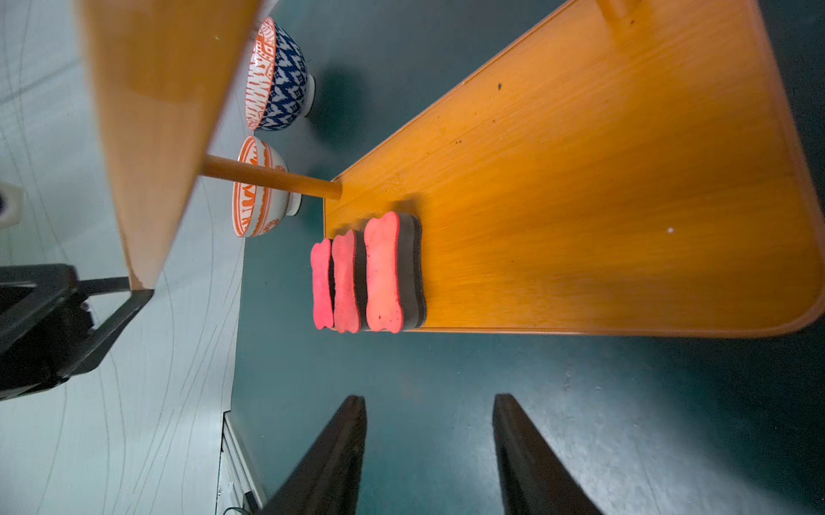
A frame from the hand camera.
What advance is still needed to bring the fingertips level with the red eraser located at <322, 249>?
A. 4.2cm
B. 8.1cm
C. 15.6cm
D. 30.0cm
C
Looking at the image, is the red eraser located at <322, 249> situated on the gripper's left or right?
A. left
B. right
A
Determine whether the patterned bowl located at <279, 81> is within 80cm of the end-effector fingertips.
A. No
B. Yes
B
